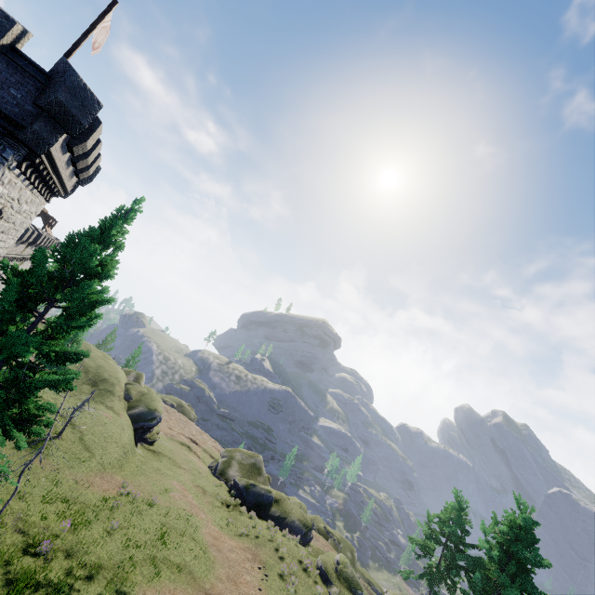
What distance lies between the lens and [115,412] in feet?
125

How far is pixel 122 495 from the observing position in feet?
77.9

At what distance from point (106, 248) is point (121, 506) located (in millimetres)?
21389

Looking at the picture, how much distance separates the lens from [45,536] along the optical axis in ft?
50.5

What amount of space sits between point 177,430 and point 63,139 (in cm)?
5897

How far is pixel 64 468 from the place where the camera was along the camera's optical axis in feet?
71.7

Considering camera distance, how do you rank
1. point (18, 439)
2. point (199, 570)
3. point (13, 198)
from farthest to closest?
point (199, 570), point (13, 198), point (18, 439)

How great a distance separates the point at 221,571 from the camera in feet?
68.9

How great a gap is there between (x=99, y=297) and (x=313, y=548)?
112ft

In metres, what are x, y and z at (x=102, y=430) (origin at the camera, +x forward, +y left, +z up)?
(30.48, 19.96, -13.67)

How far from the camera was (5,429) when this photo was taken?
30.3 feet

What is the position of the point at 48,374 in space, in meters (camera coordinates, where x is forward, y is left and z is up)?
(10.23, 8.56, -2.64)

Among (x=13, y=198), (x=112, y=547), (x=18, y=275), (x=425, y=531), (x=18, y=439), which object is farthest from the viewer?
(x=425, y=531)

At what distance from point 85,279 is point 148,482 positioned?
86.2 feet

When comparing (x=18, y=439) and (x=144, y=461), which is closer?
(x=18, y=439)

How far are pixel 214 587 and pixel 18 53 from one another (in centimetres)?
2873

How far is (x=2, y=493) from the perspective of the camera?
53.1 ft

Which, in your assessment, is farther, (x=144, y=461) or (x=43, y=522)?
(x=144, y=461)

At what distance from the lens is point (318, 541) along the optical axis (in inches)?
1953

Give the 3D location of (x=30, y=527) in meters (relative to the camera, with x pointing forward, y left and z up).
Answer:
(15.22, 13.67, -11.77)

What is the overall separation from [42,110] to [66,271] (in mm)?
6264

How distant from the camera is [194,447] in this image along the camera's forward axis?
2003 inches

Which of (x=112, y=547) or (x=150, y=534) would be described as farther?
(x=150, y=534)
